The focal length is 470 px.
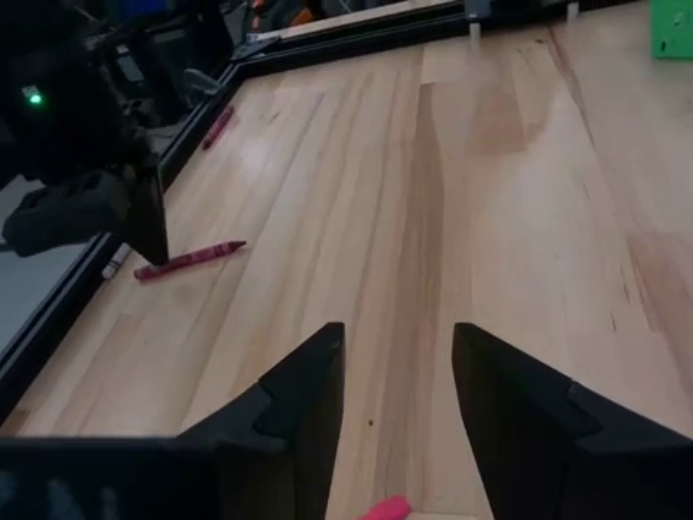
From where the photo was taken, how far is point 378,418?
23.5cm

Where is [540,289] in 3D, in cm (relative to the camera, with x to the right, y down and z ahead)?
(11.2, 1.7, 26.3)

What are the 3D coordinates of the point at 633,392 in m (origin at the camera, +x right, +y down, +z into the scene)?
(0.132, 0.061, 0.208)

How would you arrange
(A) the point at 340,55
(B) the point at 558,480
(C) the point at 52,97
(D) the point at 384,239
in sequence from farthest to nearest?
(A) the point at 340,55 > (D) the point at 384,239 > (C) the point at 52,97 > (B) the point at 558,480

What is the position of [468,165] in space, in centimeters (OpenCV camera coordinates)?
(9.7, -7.5, 36.8)

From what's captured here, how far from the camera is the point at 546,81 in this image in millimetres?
430

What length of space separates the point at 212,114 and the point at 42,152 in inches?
12.52

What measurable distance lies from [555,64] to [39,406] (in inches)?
20.25

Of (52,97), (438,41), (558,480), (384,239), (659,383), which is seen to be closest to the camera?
(558,480)

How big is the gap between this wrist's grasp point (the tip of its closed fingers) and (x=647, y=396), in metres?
0.161

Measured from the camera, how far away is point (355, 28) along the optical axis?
2.084 ft

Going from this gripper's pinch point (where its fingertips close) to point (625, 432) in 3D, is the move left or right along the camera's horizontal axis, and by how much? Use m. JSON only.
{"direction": "right", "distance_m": 0.021}

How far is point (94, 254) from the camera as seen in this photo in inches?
15.27

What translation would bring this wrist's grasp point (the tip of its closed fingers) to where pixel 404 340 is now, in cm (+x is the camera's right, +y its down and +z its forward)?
(1.9, 2.5, 15.6)

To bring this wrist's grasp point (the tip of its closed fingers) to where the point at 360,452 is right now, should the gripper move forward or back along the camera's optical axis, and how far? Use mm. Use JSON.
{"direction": "forward", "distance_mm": 116}

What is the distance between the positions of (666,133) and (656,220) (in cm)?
9.8

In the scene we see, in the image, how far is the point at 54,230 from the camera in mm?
241

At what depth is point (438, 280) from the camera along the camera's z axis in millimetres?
290

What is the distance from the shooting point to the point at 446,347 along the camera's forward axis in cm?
25.4

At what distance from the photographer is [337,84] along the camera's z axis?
1.823 ft

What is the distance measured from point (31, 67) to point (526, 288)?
0.298 meters

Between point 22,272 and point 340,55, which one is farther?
point 22,272

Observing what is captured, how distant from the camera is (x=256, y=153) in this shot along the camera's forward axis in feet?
1.578

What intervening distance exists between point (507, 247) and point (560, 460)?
0.247 meters

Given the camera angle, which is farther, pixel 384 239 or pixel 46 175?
pixel 384 239

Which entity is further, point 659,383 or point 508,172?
point 508,172
